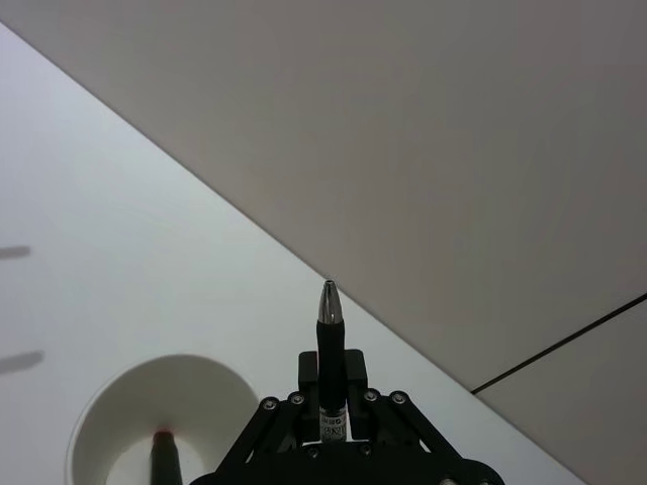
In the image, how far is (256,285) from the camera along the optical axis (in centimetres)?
40.3

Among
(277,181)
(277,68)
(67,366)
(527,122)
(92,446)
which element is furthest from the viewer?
(277,181)

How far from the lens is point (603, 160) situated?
0.251m

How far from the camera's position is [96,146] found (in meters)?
0.430

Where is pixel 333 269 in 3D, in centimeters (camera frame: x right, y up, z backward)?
(1.4, -2.9, -43.2)

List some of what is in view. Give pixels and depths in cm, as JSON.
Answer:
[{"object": "glossy black plastic pen", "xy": [330, 361], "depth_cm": 15.7}]

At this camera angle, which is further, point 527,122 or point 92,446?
point 527,122

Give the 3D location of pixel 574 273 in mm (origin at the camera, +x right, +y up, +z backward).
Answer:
(193, -23, -299)

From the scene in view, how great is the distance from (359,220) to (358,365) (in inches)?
9.17

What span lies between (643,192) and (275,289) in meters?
0.307

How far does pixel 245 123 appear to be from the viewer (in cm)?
38.8

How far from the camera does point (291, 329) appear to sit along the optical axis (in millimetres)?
388

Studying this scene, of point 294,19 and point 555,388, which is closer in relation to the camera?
point 294,19

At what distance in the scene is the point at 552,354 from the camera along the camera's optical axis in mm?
345

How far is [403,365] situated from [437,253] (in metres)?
0.132

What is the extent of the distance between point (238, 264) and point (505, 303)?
0.256 meters

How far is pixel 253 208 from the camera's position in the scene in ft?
1.466

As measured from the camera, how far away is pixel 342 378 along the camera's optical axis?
6.11 inches
